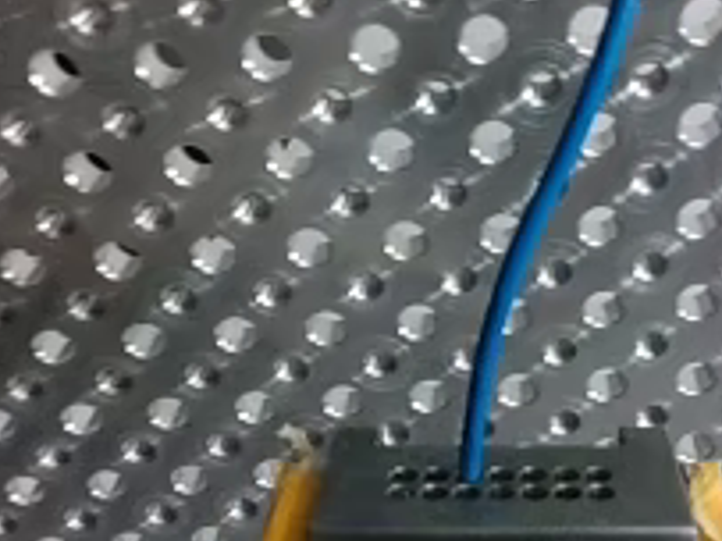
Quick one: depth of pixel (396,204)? 8.6 in or so.
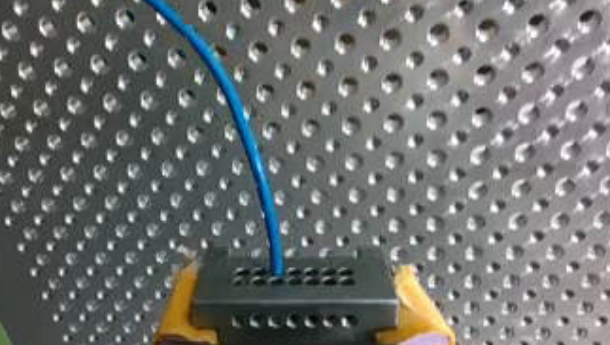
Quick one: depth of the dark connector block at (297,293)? 4.4 in or so.
